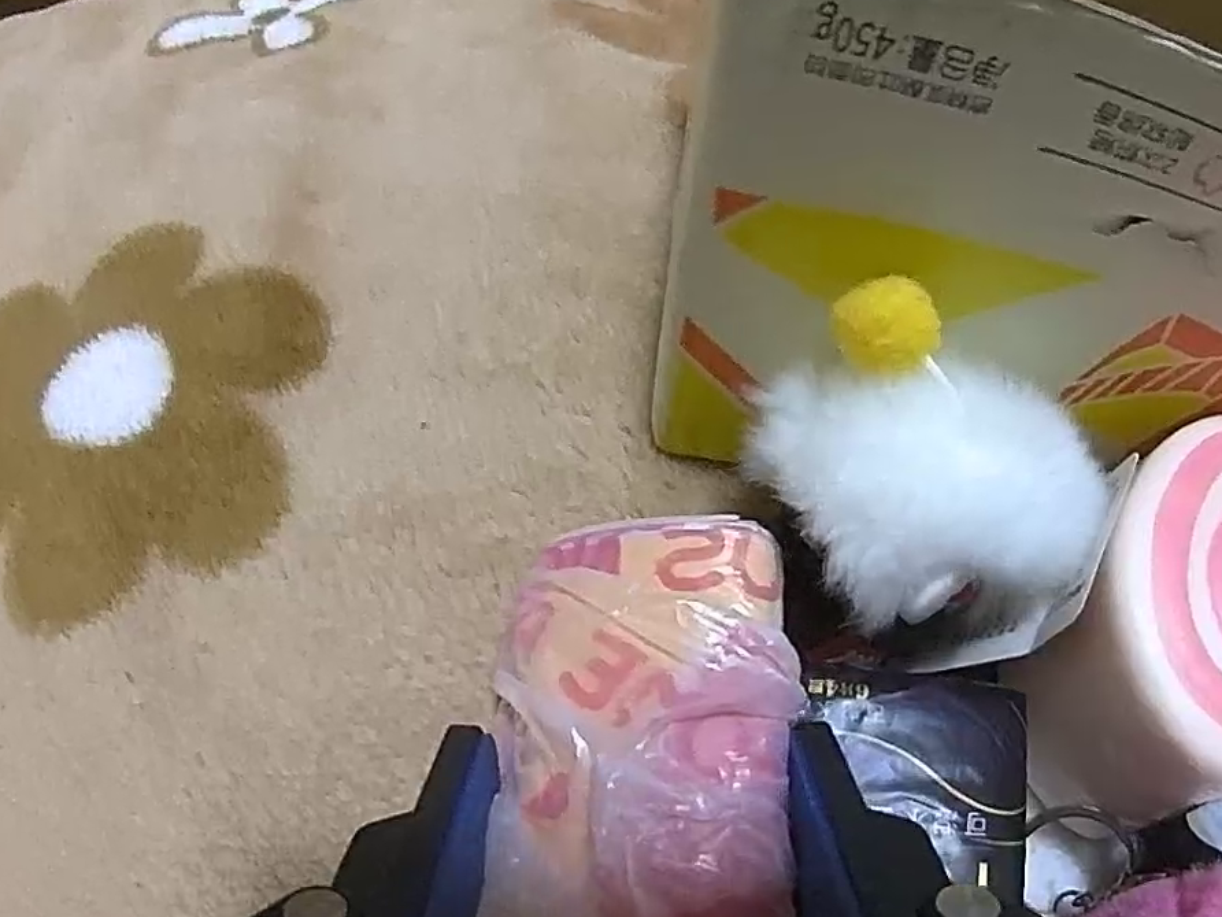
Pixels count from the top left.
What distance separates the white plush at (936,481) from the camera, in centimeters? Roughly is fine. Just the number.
12

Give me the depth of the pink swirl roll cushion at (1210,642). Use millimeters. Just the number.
108

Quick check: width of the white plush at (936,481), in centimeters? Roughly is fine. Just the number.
4

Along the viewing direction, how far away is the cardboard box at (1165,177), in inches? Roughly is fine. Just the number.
4

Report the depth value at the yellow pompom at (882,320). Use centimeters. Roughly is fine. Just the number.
12

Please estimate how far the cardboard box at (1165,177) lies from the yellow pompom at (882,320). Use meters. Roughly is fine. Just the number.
0.05

